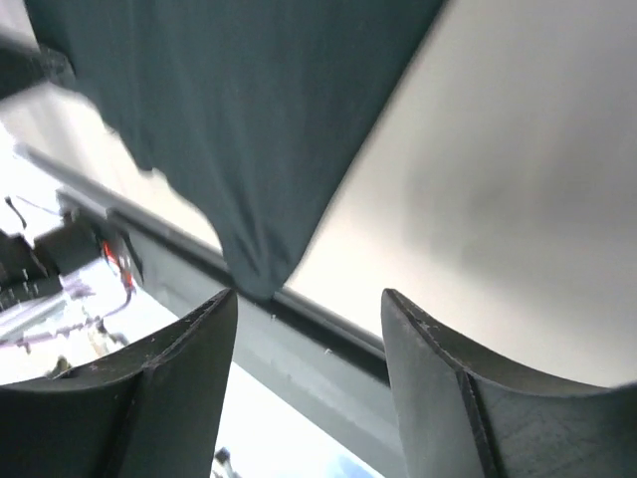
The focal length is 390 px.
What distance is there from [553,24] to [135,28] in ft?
0.674

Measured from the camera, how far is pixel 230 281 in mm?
313

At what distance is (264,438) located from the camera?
494 mm

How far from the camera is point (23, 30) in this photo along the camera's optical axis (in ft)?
1.038

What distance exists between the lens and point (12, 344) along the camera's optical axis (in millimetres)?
624

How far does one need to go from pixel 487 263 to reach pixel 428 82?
0.227 ft

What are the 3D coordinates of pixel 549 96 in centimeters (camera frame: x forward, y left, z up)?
(10.4, -6.3, 4.0)

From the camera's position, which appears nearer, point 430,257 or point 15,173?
point 430,257

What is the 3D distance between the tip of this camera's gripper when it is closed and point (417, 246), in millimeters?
52

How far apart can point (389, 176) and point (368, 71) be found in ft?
0.133

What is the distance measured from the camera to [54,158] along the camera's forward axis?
1.567ft

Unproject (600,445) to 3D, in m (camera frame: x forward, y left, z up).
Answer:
(0.041, -0.030, -0.021)

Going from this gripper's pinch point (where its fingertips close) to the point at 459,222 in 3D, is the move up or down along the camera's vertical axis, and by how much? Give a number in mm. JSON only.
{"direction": "up", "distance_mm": 27}

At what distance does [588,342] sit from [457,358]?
0.284ft

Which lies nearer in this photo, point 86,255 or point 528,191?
point 528,191

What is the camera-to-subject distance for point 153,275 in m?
0.438

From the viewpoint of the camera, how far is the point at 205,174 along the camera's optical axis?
0.244 meters

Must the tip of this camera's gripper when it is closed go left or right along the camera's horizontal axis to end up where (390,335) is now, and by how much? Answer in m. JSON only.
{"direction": "right", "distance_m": 0.028}

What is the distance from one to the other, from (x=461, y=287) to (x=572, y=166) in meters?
0.067

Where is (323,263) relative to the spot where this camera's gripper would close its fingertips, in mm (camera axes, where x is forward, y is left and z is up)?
(69, -7, 8)

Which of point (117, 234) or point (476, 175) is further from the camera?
point (117, 234)

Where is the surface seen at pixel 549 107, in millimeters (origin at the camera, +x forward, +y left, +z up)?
(106, -63, 37)

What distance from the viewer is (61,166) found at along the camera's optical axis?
478mm

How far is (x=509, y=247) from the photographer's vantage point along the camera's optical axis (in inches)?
5.38

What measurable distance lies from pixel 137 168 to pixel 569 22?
0.988 feet

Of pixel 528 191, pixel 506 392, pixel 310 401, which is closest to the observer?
pixel 506 392

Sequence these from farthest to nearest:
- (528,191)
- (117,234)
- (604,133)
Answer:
(117,234) → (528,191) → (604,133)
